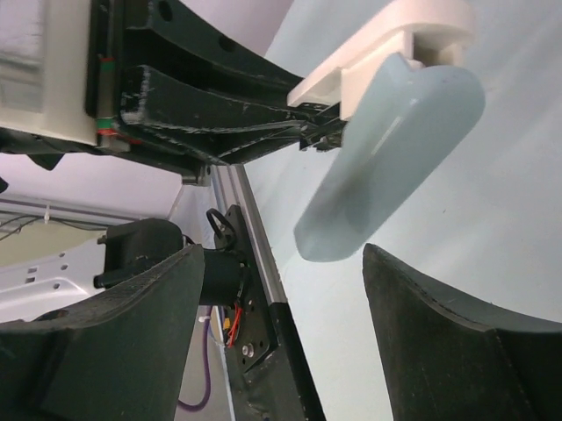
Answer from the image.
depth of point 35,248
(A) 201 centimeters
(B) 110 centimeters
(C) 60 centimeters
(D) 33 centimeters
C
depth of point 185,32
(A) 11 centimeters
(B) 4 centimeters
(C) 8 centimeters
(D) 5 centimeters
A
Is point 255,33 or point 133,367 the nearer one?
(A) point 133,367
(B) point 255,33
A
Which object has the greater depth, point 331,317 or point 213,384?
(A) point 213,384
(B) point 331,317
A
Estimate how far from the lens point 118,21 is.
(A) 5 centimeters
(B) 10 centimeters
B
Calculate the distance from point 213,384 to point 255,33.
(A) 238 centimeters
(B) 83 centimeters
(C) 49 centimeters
(D) 141 centimeters
C
